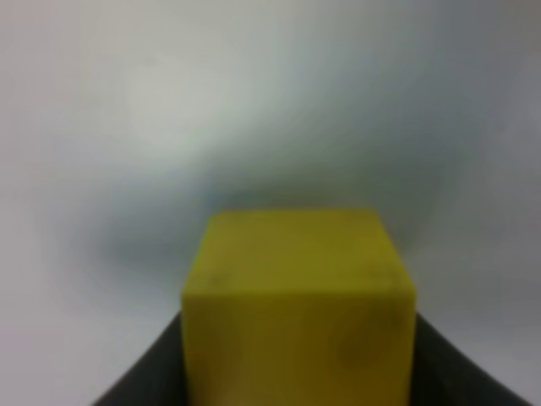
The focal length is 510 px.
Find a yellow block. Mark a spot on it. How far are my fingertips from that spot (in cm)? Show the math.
Where the fingertips would meet: at (282, 332), depth: about 12.0 cm
Yellow block: at (299, 296), depth: about 9.6 cm
Ahead = object depth - fingertip depth = 9.6 - 12.0 = -2.4 cm
Right of the fingertips: about 0.3 cm
Down from the fingertips: about -1.3 cm
Straight-line distance = sqrt(ahead^2 + right^2 + down^2) = sqrt((-2.4)^2 + 0.3^2 + (-1.3)^2) = 2.7 cm
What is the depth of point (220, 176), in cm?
13.4
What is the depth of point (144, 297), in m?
0.146
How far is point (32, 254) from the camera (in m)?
0.142
